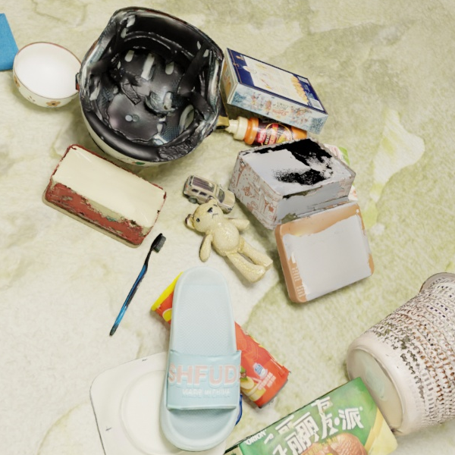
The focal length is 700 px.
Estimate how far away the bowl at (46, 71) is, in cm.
112.1
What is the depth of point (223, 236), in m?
1.07
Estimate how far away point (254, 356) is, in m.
0.96
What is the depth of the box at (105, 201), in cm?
104.5
